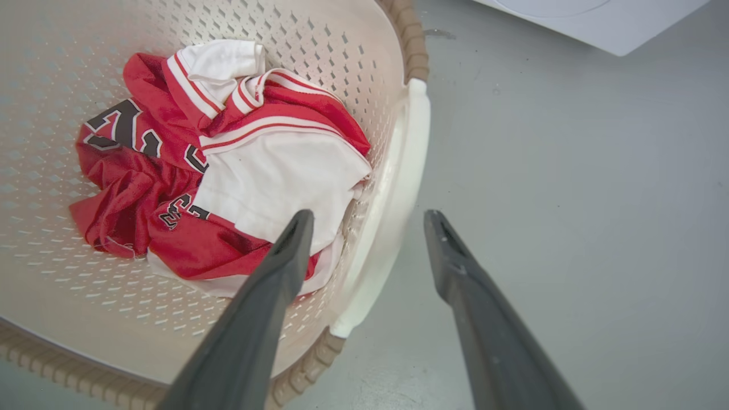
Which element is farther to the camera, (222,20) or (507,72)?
(507,72)

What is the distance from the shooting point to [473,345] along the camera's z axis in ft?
0.220

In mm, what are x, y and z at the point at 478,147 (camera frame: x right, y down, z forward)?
(121, -56, 287)

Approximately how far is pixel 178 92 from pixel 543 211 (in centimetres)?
36.7

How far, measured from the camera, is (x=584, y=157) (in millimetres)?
284

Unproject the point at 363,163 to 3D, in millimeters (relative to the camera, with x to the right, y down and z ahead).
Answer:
(1, -32, 236)

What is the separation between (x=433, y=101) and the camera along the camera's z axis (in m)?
0.291

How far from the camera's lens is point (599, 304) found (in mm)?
269

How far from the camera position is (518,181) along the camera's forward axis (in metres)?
0.283

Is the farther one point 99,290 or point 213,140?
point 213,140

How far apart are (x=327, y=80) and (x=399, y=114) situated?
13.3 centimetres

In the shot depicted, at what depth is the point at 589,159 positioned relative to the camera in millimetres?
283

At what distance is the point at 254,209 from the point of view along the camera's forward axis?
23.2 cm

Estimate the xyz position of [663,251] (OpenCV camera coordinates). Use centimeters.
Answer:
(31.4, 5.3, 27.3)

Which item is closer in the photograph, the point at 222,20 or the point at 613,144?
the point at 222,20

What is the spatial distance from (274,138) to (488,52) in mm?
242

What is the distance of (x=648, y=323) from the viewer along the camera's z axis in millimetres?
266

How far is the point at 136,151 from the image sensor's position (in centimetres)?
26.2

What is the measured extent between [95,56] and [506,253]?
42.4cm

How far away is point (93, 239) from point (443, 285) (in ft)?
0.973

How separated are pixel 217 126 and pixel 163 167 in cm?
7.7
